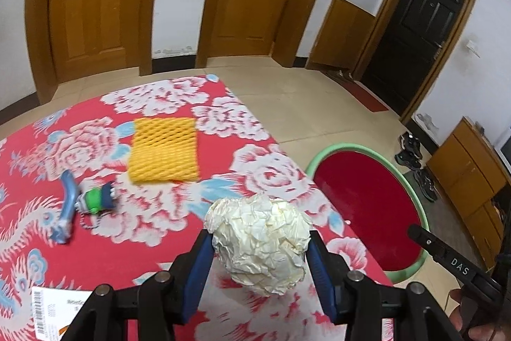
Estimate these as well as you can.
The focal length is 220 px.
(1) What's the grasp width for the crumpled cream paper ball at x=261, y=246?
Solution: 4.8 cm
